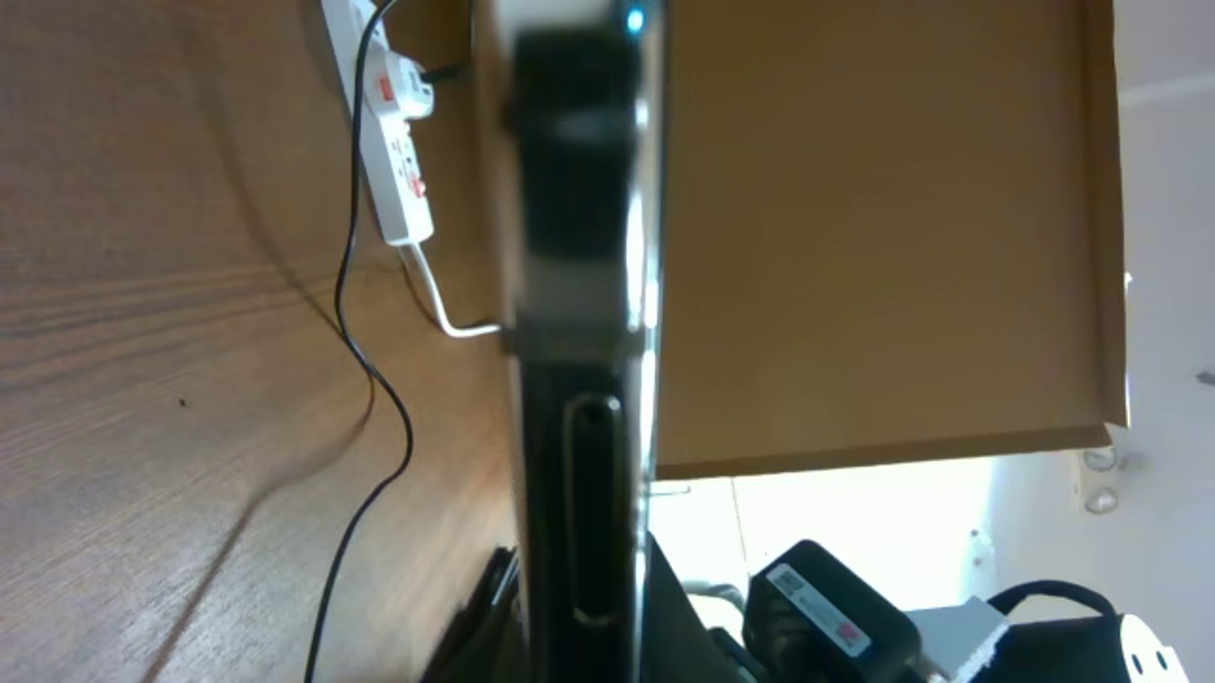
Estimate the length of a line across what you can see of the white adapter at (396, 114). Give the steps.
Actual size ≈ 6.0 cm
Opposite edges: (363, 124), (433, 105)
Size in the image = √((433 - 363)² + (124 - 105)²) = 73 px
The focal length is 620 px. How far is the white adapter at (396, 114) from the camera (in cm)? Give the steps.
Distance = focal length · actual size / size in the image = 620 · 6.0 / 73 = 51.0 cm
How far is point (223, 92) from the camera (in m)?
0.371
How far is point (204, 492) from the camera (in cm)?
31.2
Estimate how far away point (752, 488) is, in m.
2.515
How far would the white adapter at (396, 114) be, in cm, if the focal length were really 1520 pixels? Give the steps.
Distance = focal length · actual size / size in the image = 1520 · 6.0 / 73 = 124.9 cm
